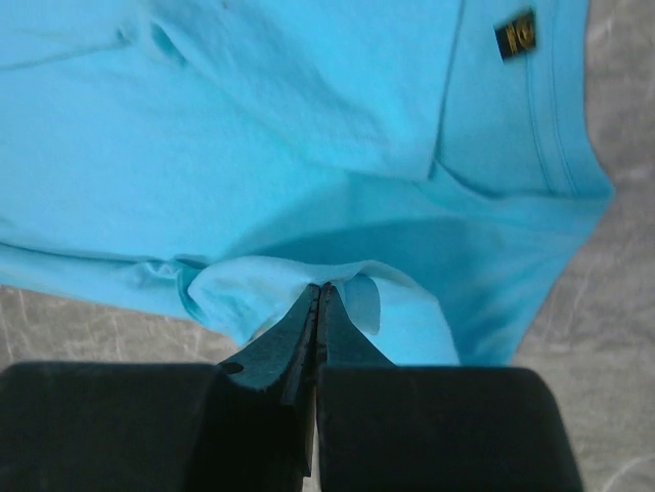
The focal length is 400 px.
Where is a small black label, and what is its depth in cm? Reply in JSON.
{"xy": [517, 36], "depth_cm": 17.9}
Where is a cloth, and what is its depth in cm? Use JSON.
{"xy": [210, 158], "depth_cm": 24.8}
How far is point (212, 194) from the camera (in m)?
0.257
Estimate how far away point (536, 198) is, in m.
0.202
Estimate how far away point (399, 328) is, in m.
0.233
